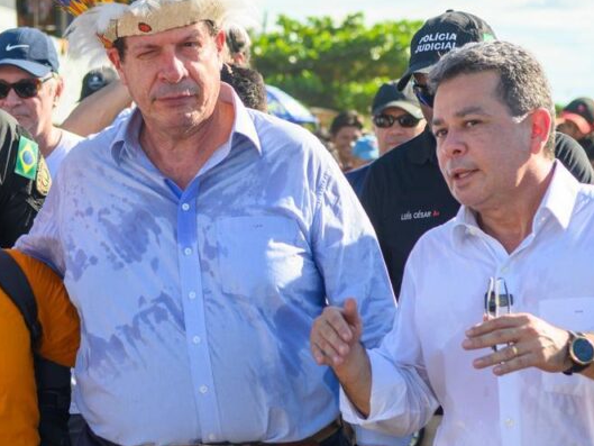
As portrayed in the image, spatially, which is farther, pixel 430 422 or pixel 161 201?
pixel 430 422

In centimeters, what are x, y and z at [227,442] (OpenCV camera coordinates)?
(-19, 61, 347)

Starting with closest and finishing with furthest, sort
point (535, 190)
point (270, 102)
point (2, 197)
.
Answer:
point (535, 190)
point (2, 197)
point (270, 102)

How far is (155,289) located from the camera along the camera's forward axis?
3.51 m

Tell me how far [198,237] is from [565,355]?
1.12 metres

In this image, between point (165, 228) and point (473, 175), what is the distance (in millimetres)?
878

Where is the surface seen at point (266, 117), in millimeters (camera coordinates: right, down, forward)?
(-90, -313, 3719)

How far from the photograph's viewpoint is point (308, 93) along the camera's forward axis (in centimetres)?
5250

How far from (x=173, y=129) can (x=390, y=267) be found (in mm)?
1502

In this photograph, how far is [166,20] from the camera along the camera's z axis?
3.58 meters

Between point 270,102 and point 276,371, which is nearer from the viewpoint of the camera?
point 276,371

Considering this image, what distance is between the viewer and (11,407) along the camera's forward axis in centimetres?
352

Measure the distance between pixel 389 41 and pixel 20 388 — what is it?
51.3 meters

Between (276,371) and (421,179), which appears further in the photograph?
(421,179)

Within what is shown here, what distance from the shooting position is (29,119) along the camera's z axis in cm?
557

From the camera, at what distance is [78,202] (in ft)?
12.1

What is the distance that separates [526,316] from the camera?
111 inches

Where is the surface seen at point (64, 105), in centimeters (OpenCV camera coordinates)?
(-353, -180, 1890)

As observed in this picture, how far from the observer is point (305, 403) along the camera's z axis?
3.55 metres

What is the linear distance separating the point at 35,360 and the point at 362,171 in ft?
6.78

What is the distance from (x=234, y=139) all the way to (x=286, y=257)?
0.38 m

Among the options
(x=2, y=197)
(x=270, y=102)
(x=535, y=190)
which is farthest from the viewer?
(x=270, y=102)

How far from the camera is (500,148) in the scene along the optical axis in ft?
10.7
